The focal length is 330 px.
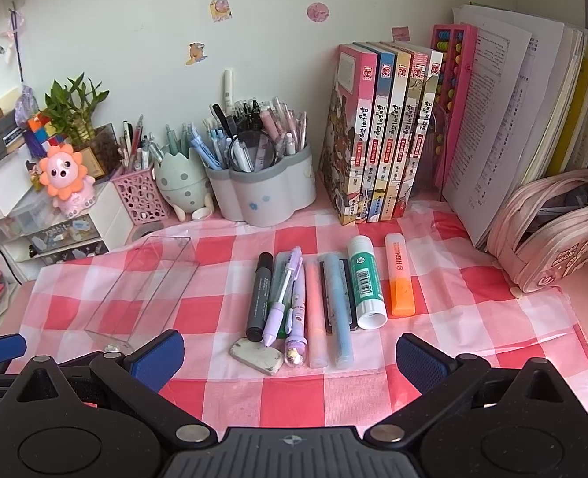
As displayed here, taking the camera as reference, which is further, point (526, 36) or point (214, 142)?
point (214, 142)

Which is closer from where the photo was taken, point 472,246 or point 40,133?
point 472,246

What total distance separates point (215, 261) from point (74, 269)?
8.90 inches

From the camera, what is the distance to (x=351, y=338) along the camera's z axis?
1.000ft

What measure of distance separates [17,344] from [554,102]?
1.728 feet

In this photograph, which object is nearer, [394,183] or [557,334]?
[557,334]

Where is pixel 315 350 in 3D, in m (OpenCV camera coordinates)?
(0.020, 0.102, 0.291)

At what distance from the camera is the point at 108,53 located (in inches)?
15.51

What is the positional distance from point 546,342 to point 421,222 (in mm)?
223

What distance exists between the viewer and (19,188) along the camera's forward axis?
1.243ft

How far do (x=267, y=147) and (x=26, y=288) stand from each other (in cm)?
49.7

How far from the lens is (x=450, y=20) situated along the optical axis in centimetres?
39.3

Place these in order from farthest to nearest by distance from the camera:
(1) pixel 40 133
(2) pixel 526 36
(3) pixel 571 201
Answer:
(1) pixel 40 133, (3) pixel 571 201, (2) pixel 526 36

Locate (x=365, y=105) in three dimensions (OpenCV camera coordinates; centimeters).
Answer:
(7.9, -14.8, 33.8)

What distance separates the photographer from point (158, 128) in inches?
19.31

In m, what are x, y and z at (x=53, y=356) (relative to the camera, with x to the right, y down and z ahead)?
(-0.312, 0.145, 0.321)

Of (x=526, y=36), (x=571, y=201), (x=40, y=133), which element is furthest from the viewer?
(x=40, y=133)

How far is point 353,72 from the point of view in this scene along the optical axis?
33.9cm

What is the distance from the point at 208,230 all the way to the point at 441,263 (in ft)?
1.034

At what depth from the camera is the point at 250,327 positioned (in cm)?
30.3

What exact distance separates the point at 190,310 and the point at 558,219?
16.27 inches

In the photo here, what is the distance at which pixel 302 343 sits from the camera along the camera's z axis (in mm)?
293

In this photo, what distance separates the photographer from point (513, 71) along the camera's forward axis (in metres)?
0.273
